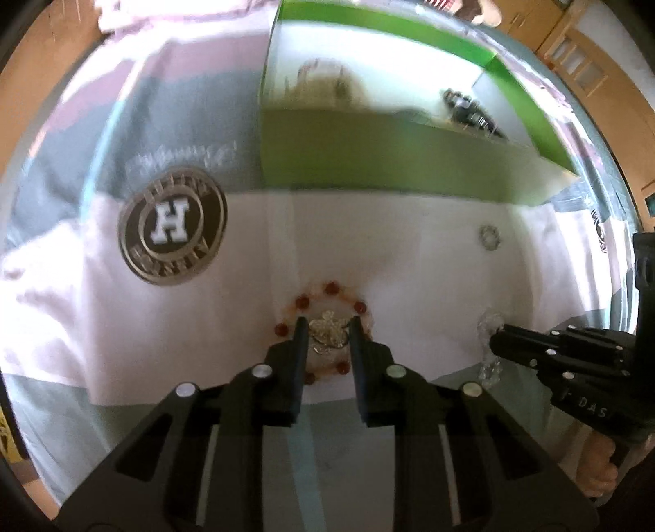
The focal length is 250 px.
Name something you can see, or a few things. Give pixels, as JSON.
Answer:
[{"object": "red bead bracelet", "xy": [328, 293]}]

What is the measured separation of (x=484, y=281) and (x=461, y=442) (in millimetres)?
144

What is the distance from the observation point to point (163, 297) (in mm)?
128

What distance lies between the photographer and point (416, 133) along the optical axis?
11.3cm

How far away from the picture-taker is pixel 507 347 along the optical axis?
132 mm

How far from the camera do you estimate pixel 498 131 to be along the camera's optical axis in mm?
205

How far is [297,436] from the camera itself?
4.67 inches

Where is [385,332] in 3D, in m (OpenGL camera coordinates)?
(0.035, -0.043, -0.145)

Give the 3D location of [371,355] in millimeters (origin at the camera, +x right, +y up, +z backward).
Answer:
(17, -36, -90)

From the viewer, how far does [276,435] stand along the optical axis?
11.7 centimetres

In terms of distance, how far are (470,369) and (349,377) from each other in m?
0.089

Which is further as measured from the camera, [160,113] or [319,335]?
[160,113]

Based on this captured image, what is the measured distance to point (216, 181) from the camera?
0.154 m

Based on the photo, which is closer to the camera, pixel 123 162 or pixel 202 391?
pixel 202 391

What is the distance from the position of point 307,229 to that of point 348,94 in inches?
4.02

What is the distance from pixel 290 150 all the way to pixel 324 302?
0.284ft

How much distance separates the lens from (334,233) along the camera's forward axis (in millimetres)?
157

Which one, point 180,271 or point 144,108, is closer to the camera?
point 180,271
